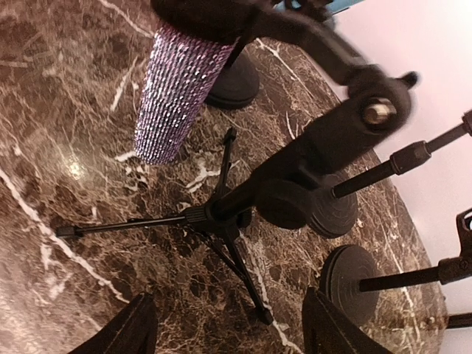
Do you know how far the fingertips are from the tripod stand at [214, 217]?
Something like 7.9 cm.
